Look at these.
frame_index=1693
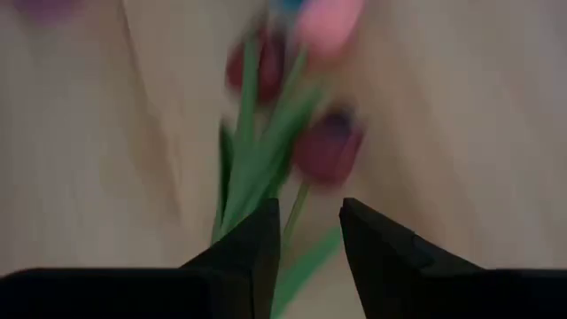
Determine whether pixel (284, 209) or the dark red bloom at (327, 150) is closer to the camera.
the dark red bloom at (327, 150)
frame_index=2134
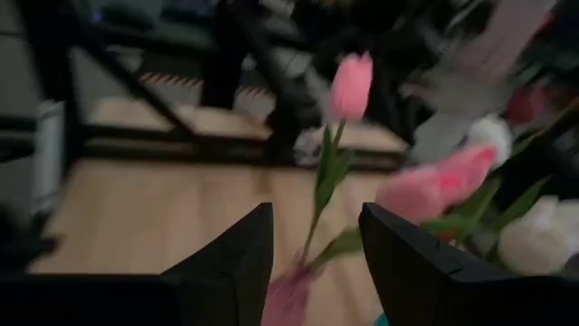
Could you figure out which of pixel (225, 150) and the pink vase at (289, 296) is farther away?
pixel (225, 150)
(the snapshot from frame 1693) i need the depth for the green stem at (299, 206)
17.3 cm
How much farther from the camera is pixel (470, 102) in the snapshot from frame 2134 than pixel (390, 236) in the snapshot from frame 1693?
375.6 cm
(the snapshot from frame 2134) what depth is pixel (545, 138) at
204.2 cm
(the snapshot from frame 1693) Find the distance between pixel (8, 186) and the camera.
19.8 cm
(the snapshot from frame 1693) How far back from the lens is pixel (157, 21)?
20.5 cm
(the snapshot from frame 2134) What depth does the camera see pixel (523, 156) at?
201.7 cm
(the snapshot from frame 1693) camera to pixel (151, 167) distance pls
18.8 cm
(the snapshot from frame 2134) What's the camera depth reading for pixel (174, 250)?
41.4 cm
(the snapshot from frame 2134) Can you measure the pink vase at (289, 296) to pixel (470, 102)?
430.4 cm
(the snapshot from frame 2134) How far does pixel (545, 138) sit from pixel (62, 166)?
267.1 cm
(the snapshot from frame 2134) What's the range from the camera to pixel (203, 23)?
83.0 cm
